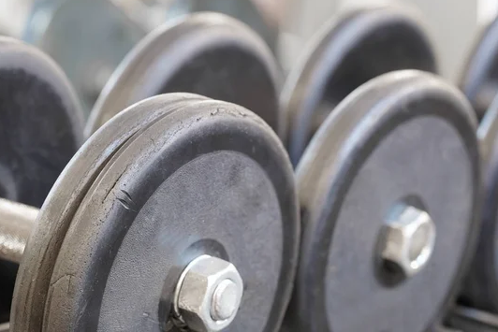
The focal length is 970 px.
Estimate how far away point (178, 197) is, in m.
0.467
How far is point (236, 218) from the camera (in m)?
0.499
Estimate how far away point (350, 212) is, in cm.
56.3
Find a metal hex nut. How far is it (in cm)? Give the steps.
Position in the image: (409, 239)
Edges: (406, 276), (412, 206)
Apparent span = √((412 - 406)² + (276 - 206)²) = 70 px
Real span ≈ 4.2 cm
Distance from the camera = focal length × real span / apparent span = 970 × 4.2 / 70 = 58.2 cm
